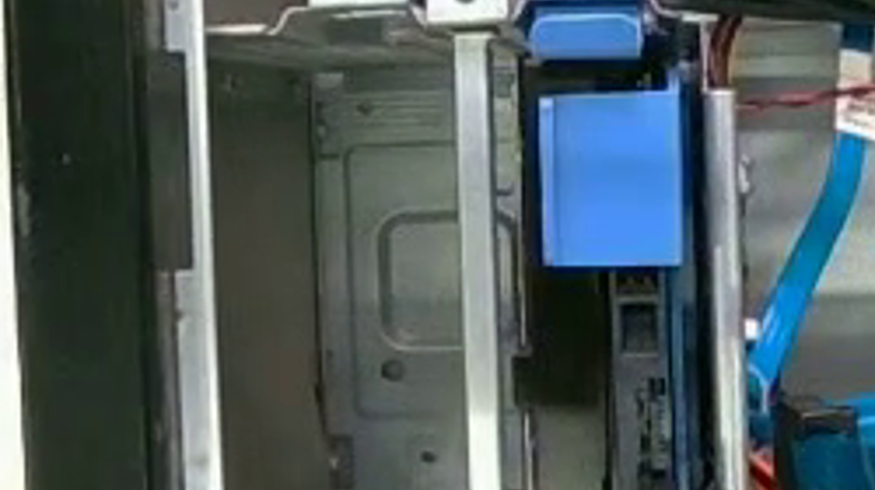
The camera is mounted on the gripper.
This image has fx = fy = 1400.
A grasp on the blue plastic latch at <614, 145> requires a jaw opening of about 2.2 centimetres.
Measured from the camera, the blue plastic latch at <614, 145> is 20.9 centimetres away.
